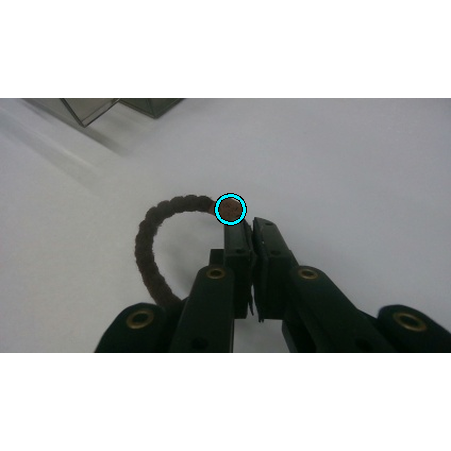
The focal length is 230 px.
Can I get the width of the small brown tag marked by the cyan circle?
Approx. 1.5 cm.

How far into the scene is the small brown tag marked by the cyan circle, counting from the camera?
Approx. 11.4 cm.

